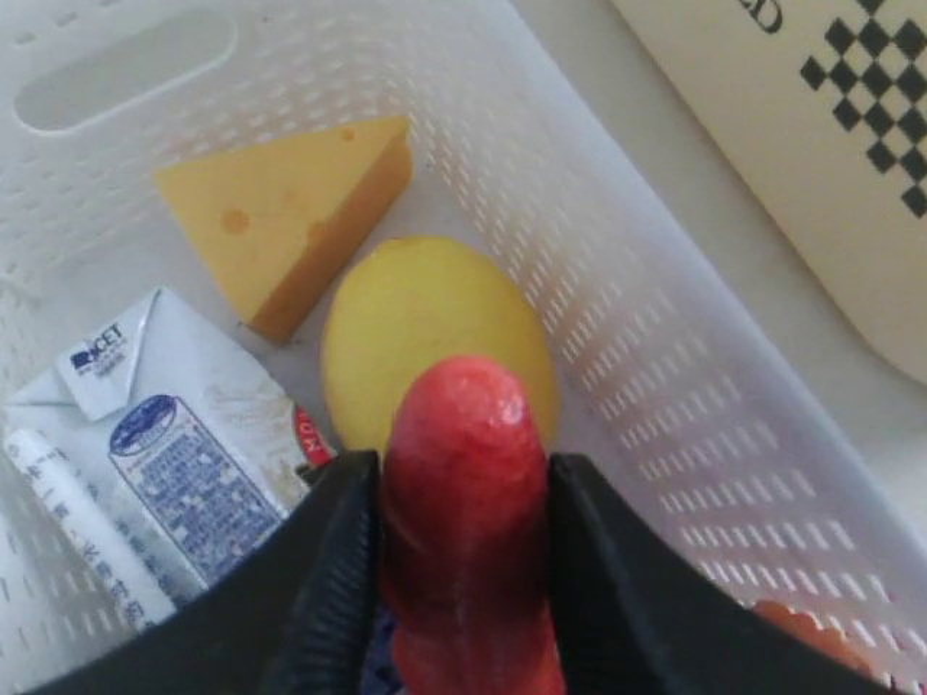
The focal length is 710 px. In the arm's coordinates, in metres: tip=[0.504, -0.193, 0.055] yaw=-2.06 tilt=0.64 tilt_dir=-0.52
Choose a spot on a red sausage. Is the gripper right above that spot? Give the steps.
Red sausage: at (467, 506)
Going straight down, the gripper lands at: (471, 505)
Error right in the image ≈ -0.002 m
Error up in the image ≈ -0.001 m
Image right, in the arm's axes = (cos(yaw), sin(yaw)) = (cos(-2.06), sin(-2.06)) = (-0.470, -0.883)
Image up, in the arm's axes = (-sin(yaw), cos(yaw)) = (0.883, -0.470)
Move = error right × image right + error up × image up = -0.002 × (-0.470, -0.883) + (-0.001) × (0.883, -0.470) = (0.000, 0.002) m
New position = tip + move = (0.504, -0.193) + (0.000, 0.002) = (0.504, -0.191) m
Length of the move = √(0.000² + 0.002²) = 0.002 m
Lined up (within 0.02 m)? 0.002 < 0.02, so yes
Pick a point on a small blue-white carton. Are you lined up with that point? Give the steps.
Small blue-white carton: at (160, 448)
Going straight down, the gripper lands at: (471, 505)
Error right in the image ≈ -0.064 m
Error up in the image ≈ 0.011 m
Image right, in the arm's axes = (cos(yaw), sin(yaw)) = (cos(-2.06), sin(-2.06)) = (-0.470, -0.883)
Image up, in the arm's axes = (-sin(yaw), cos(yaw)) = (0.883, -0.470)
Move = error right × image right + error up × image up = -0.064 × (-0.470, -0.883) + 0.011 × (0.883, -0.470) = (0.040, 0.051) m
New position = tip + move = (0.504, -0.193) + (0.040, 0.051) = (0.544, -0.142) m
Length of the move = √(0.040² + 0.051²) = 0.065 m
Lined up (within 0.02 m)? 0.065 ≥ 0.02, so no
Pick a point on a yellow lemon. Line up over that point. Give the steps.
Yellow lemon: at (435, 340)
Going straight down, the gripper lands at: (471, 505)
Error right in the image ≈ -0.007 m
Error up in the image ≈ 0.035 m
Image right, in the arm's axes = (cos(yaw), sin(yaw)) = (cos(-2.06), sin(-2.06)) = (-0.470, -0.883)
Image up, in the arm's axes = (-sin(yaw), cos(yaw)) = (0.883, -0.470)
Move = error right × image right + error up × image up = -0.007 × (-0.470, -0.883) + 0.035 × (0.883, -0.470) = (0.034, -0.010) m
New position = tip + move = (0.504, -0.193) + (0.034, -0.010) = (0.538, -0.203) m
Length of the move = √(0.034² + (-0.010)²) = 0.035 m
Lined up before the move (within 0.02 m)? 0.035 ≥ 0.02, so no
